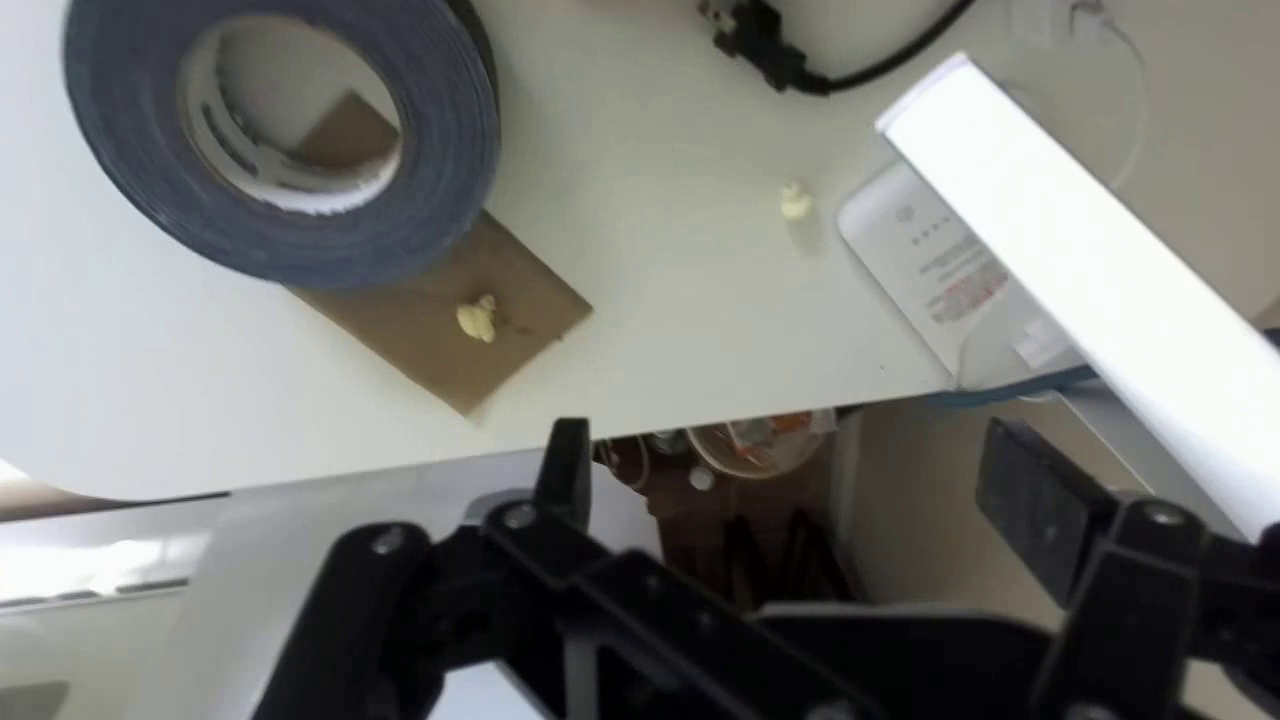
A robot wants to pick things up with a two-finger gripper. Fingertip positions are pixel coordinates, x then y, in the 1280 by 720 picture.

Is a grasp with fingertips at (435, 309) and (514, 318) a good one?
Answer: Yes

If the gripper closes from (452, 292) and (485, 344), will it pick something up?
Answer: Yes

